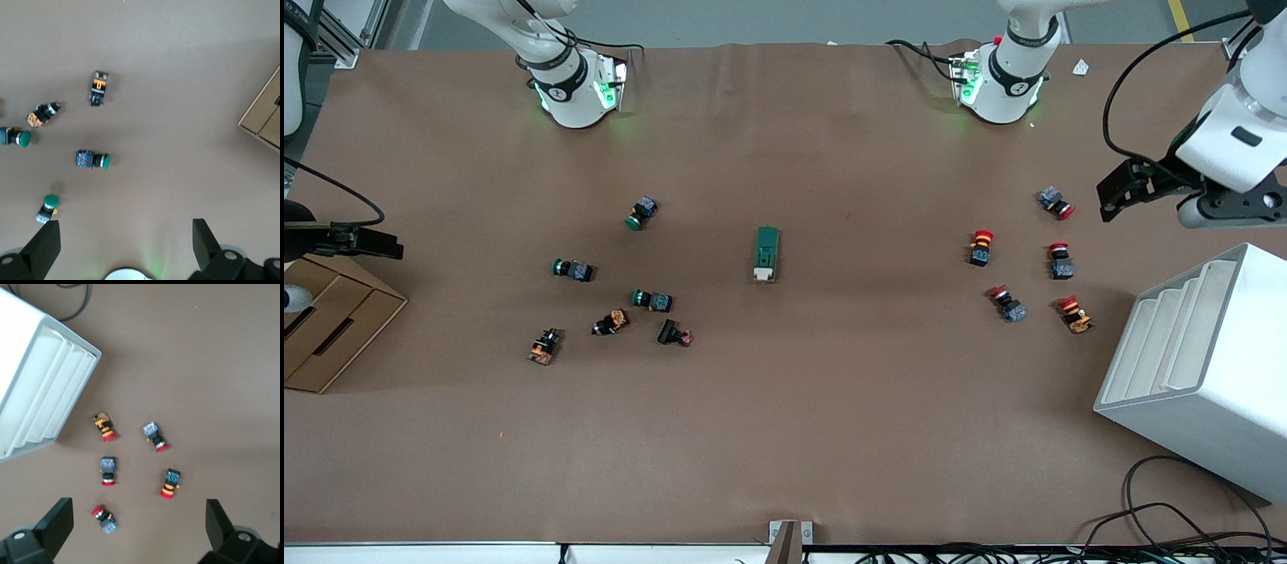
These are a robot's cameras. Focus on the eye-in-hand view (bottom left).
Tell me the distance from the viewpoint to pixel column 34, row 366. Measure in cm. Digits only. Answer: 39.7
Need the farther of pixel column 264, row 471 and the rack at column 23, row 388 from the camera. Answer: pixel column 264, row 471
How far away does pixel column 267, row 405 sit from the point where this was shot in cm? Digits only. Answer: 57.9
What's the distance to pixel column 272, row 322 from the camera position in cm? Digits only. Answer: 55.6
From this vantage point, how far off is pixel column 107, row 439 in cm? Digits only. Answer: 60.8
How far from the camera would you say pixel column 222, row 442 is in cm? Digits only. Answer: 60.3
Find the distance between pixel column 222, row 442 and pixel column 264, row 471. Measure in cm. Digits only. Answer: 14.1
